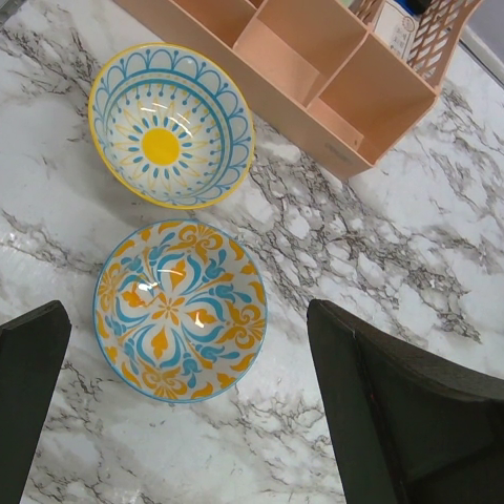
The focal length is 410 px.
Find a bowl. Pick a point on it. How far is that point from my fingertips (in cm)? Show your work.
Where the fingertips would meet: pixel (187, 308), depth: about 14.9 cm
Bowl: pixel (172, 120), depth: about 33.7 cm
Ahead = object depth - fingertip depth = 33.7 - 14.9 = 18.8 cm
Right of the fingertips: about -2.1 cm
Down from the fingertips: about -13.1 cm
Straight-line distance = sqrt(ahead^2 + right^2 + down^2) = sqrt(18.8^2 + (-2.1)^2 + (-13.1)^2) = 23.0 cm
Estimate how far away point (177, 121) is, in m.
0.338
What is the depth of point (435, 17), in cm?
41.5
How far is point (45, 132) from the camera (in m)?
0.309
